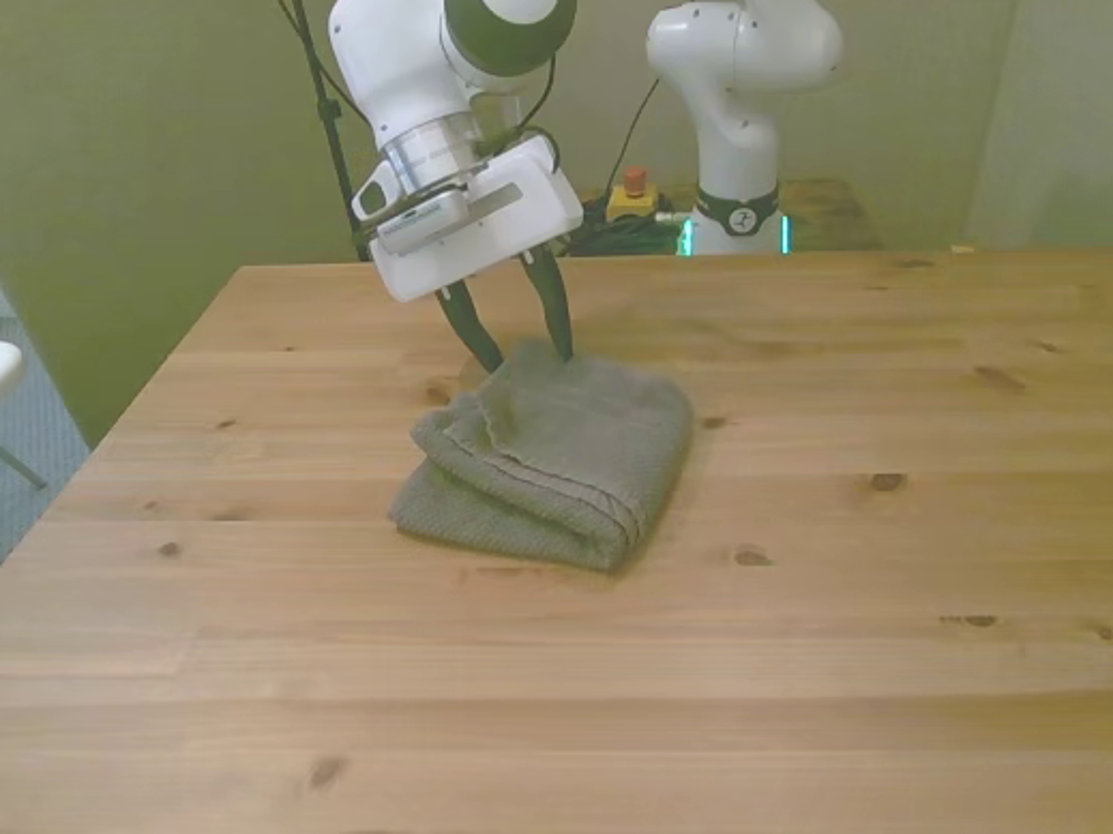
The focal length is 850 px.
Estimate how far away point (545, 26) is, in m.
0.62
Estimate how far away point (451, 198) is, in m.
0.70
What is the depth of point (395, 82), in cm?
67.5
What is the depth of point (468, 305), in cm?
76.1
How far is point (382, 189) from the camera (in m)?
0.71
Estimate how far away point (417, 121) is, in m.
0.68
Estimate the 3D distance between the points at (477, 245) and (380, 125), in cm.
12.4
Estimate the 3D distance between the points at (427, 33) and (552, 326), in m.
0.26
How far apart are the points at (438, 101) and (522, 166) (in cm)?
8.8
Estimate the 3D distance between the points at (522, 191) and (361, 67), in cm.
16.1
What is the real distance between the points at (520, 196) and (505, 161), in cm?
3.0
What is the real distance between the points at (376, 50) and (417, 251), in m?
0.17
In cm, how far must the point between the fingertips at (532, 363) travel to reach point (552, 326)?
5.0
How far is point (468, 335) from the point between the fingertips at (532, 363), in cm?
6.3
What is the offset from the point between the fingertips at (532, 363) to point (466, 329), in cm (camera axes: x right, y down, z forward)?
-6.0, -3.0, 0.2
